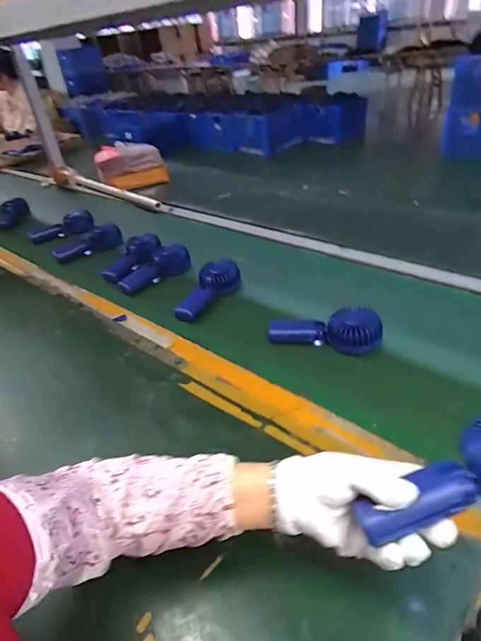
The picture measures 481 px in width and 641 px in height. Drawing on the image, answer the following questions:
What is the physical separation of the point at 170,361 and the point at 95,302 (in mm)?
273

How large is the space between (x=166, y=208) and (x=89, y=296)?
46.7 cm

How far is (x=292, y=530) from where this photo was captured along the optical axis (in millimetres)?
369

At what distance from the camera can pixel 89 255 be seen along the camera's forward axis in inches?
40.07

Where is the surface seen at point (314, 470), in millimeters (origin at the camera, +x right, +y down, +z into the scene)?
(66, 134, 365)

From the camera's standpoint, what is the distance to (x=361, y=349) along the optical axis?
640 mm

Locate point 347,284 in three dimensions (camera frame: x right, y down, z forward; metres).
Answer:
(0.211, -0.070, 0.800)

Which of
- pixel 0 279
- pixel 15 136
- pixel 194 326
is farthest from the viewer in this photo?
pixel 15 136

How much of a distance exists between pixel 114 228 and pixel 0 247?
330mm

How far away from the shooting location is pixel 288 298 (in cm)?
83.0

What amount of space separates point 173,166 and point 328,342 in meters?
1.233

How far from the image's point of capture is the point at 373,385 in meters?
0.668

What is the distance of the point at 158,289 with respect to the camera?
2.870 ft

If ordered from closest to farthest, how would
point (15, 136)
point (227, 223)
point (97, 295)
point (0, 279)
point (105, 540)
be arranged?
point (105, 540), point (97, 295), point (0, 279), point (227, 223), point (15, 136)

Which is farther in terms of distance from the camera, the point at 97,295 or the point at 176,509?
the point at 97,295

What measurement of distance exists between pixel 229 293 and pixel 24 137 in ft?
4.912

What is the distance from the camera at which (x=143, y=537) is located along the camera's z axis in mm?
366

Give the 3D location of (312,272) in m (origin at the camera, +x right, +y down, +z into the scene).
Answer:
(0.150, -0.100, 0.851)

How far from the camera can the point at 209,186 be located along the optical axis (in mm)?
1350

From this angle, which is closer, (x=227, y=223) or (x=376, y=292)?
(x=376, y=292)

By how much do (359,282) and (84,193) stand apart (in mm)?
1061

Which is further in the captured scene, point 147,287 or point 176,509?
point 147,287

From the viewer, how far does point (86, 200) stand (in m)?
1.412
